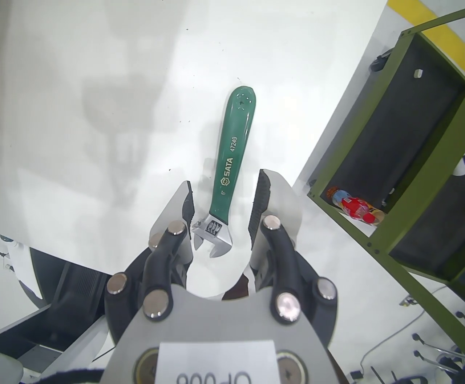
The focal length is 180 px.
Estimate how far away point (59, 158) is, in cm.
15.1
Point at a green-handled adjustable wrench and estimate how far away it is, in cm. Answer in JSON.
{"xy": [233, 153], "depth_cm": 13.4}
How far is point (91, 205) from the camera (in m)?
0.169
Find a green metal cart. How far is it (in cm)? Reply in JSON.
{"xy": [399, 145], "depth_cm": 63.4}
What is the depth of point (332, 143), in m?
0.738
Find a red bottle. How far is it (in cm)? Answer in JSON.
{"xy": [355, 208], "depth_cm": 56.6}
